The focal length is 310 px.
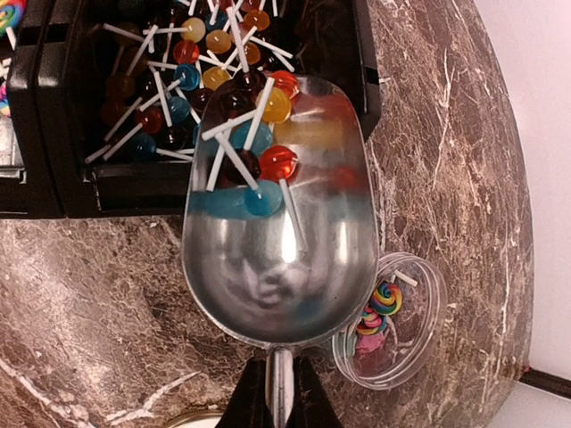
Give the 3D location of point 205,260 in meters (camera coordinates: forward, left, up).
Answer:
(0.092, 0.022, -0.014)

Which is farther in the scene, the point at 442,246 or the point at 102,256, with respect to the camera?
the point at 442,246

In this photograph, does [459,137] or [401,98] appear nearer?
[401,98]

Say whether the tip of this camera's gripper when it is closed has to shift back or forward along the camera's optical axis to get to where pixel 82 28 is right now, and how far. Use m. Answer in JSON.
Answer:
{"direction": "back", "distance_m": 0.023}

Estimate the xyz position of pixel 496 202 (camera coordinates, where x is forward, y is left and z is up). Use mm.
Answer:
(321, -279, 15)

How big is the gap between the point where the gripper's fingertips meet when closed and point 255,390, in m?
0.030

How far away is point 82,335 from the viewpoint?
0.455ft

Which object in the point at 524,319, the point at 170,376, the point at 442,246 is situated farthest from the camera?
the point at 524,319

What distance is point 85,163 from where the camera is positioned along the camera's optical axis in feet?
0.314

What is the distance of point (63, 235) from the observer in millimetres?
135

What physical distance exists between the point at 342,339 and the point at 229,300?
3.98 inches

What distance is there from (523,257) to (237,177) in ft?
1.632

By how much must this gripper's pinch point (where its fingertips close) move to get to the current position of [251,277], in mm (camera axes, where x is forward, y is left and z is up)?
(1, 9, 32)

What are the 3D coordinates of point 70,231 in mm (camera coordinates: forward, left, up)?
(137, 110, -9)

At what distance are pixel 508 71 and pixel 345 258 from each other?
0.495 meters

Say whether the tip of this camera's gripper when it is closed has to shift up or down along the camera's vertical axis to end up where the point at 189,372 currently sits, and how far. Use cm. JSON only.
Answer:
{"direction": "down", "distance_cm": 4.5}

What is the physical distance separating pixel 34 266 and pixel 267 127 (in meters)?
0.142

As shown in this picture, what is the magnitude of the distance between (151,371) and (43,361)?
0.221 ft

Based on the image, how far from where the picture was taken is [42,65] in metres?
0.061

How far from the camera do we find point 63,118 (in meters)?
0.072

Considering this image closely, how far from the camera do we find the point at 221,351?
17.5 cm

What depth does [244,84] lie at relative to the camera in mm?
112

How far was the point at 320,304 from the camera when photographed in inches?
3.62

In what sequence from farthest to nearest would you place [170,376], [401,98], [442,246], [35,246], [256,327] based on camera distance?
[442,246]
[401,98]
[170,376]
[35,246]
[256,327]

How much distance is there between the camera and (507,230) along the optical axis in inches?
13.37

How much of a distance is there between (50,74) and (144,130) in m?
0.070

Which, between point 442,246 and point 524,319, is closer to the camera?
point 442,246
